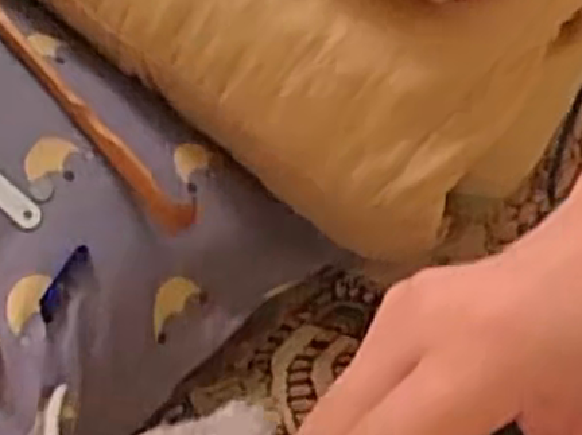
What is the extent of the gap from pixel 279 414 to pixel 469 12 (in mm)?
364

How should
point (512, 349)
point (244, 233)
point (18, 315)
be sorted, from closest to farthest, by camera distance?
point (512, 349), point (18, 315), point (244, 233)

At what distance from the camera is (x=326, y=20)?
2.597 ft

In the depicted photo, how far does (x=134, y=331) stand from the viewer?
830 mm

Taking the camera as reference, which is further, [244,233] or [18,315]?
[244,233]

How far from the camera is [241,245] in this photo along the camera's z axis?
858 millimetres

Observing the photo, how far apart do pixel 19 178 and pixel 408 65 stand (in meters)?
0.317

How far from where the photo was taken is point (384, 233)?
0.827 metres

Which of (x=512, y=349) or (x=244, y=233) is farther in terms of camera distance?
(x=244, y=233)

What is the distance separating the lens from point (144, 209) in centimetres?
82.4

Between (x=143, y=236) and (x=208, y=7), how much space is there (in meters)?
0.189

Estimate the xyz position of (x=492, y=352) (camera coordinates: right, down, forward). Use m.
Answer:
(0.044, 0.030, 0.234)

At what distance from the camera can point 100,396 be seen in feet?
2.701

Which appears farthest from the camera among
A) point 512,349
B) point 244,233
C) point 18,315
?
point 244,233

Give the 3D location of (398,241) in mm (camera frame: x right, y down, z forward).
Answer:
(85, 19, 831)

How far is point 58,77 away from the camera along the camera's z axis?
2.836 feet

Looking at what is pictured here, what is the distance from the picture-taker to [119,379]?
830 millimetres

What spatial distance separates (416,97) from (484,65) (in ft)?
0.190

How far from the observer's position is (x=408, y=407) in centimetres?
23.2

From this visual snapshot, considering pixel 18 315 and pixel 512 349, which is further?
pixel 18 315

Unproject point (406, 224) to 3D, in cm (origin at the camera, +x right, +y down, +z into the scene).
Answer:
(8.9, 0.5, 81.1)

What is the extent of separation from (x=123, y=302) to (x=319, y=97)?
0.222 m

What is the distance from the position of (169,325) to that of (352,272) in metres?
0.174
